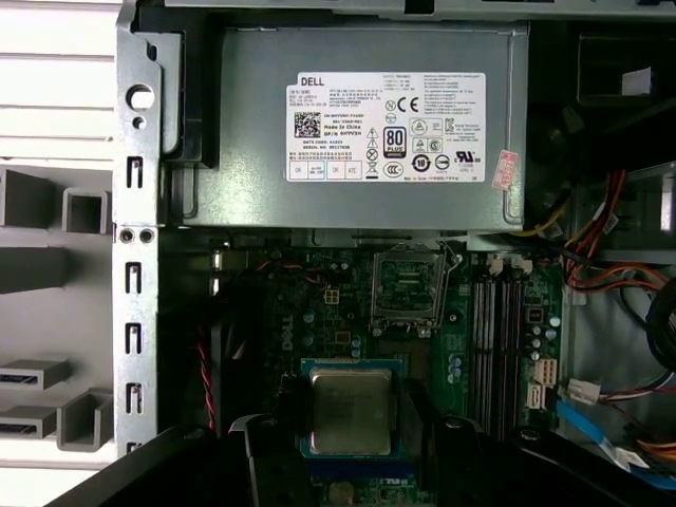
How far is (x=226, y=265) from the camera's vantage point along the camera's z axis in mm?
287

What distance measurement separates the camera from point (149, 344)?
152 mm

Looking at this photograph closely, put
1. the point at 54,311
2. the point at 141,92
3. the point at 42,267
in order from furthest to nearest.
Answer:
the point at 54,311 → the point at 42,267 → the point at 141,92

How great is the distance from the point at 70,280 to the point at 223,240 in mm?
131

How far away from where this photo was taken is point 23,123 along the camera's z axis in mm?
323

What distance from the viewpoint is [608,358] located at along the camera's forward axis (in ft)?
1.06

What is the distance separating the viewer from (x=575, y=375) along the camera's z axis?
323mm

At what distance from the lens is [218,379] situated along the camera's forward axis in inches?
6.56

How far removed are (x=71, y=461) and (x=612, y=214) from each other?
442 mm

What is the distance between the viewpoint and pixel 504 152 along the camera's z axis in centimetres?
16.4

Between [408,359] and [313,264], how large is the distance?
0.325ft

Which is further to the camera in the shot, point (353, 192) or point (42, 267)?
point (42, 267)

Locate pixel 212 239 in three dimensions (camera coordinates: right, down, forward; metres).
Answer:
(-0.080, -0.015, 0.272)

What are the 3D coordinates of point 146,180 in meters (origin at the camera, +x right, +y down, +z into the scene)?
(-0.068, -0.029, 0.150)

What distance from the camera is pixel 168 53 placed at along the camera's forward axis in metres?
0.15

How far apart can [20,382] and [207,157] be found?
26.0 centimetres

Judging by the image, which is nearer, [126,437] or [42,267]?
[126,437]

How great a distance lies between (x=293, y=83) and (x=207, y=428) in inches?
4.99

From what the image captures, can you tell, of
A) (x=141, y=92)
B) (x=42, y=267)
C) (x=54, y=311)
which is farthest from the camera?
(x=54, y=311)

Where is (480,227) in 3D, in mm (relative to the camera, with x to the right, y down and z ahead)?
(57, -13, 165)

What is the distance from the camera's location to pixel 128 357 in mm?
152

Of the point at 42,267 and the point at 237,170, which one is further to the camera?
the point at 42,267

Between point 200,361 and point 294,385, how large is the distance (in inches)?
1.91
